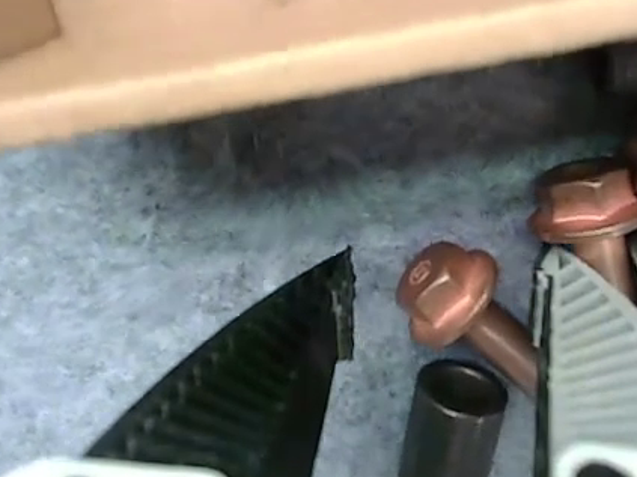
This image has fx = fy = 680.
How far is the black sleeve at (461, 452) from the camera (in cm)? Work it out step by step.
Actual span ≈ 1.7 cm
Edges: (404, 440), (493, 459)
Apparent span = √((493 − 404)² + (459 − 440)²) = 91 px
Distance from the camera = focal length × actual span / apparent span = 680 × 1.7 / 91 = 12.7 cm
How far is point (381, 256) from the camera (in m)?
0.13
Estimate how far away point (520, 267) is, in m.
0.13
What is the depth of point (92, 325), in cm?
13.8
